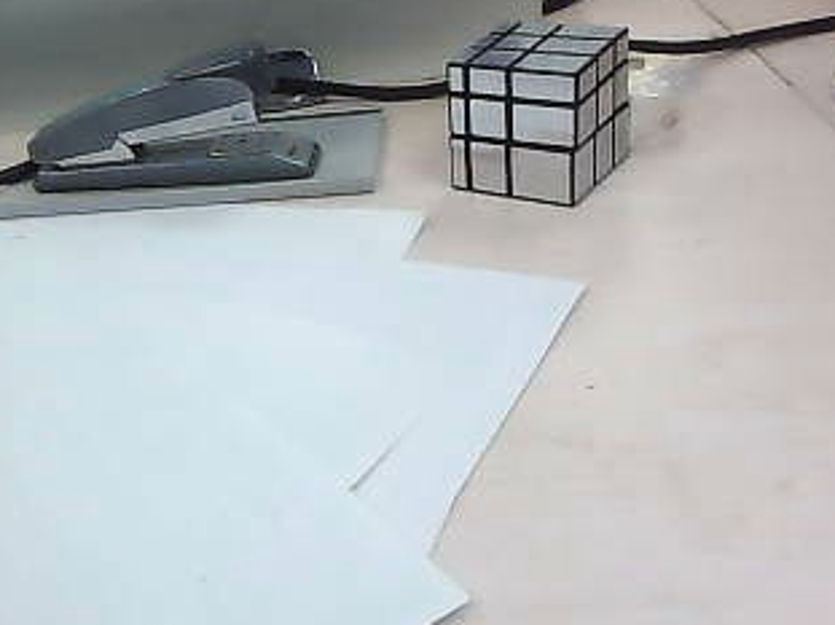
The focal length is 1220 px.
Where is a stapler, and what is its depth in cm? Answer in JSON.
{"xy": [183, 130], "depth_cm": 55.7}
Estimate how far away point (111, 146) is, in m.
0.56
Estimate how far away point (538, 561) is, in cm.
32.5
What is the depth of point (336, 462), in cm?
37.3
